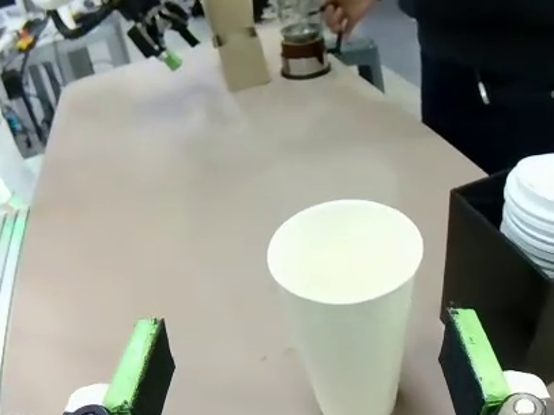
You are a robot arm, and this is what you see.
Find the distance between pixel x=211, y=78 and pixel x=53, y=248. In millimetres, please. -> 532 millimetres
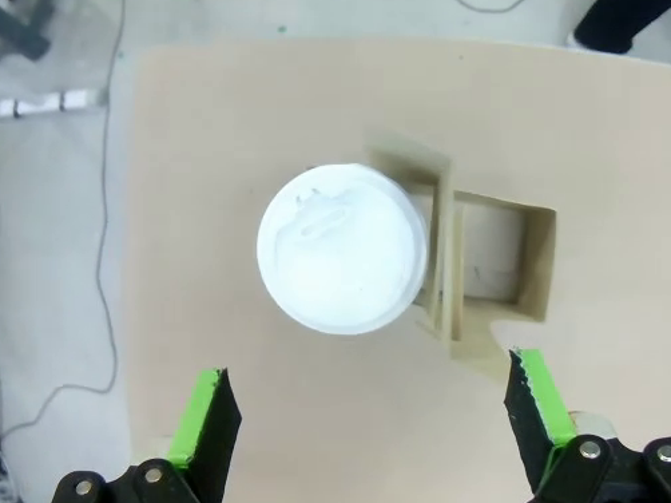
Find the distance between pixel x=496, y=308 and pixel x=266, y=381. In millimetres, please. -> 216 millimetres
